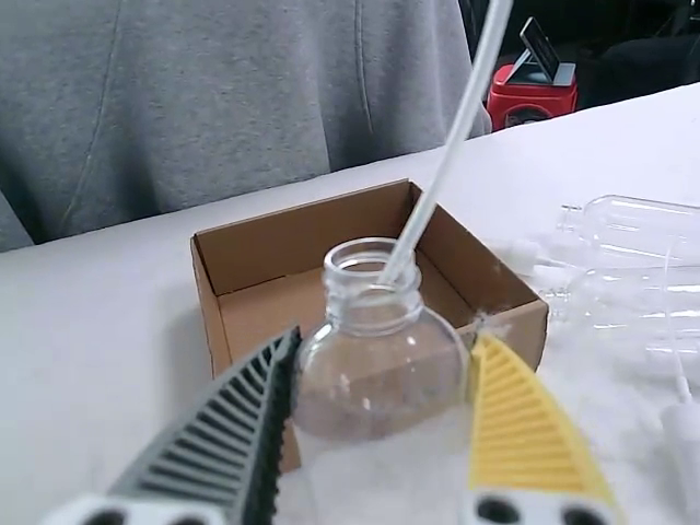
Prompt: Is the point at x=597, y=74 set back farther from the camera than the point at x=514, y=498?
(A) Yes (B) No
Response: A

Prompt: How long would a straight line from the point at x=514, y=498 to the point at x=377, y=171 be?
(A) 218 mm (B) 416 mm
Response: B

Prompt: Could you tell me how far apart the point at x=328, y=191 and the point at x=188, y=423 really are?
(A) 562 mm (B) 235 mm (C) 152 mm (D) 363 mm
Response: D

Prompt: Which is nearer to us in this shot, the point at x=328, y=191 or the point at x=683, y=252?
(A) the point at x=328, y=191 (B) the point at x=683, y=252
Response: B

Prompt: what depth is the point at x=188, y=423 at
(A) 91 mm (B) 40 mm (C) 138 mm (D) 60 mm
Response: A

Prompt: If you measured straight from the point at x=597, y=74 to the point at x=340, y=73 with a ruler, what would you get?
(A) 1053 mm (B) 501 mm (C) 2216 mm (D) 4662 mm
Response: A

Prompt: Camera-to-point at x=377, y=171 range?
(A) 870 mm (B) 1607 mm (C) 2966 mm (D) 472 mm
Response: D

